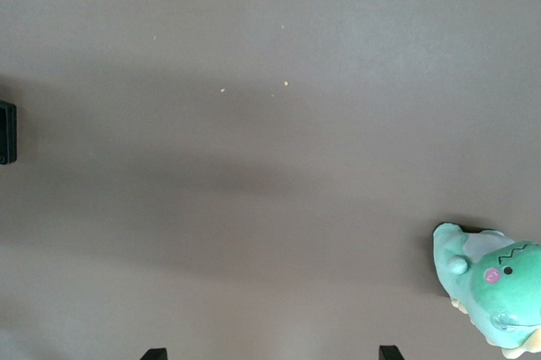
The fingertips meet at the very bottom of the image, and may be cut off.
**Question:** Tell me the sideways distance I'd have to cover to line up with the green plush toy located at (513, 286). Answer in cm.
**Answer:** right: 23.7 cm

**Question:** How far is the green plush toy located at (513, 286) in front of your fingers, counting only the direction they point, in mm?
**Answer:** roughly 200 mm

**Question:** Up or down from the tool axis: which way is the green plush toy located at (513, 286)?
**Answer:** down

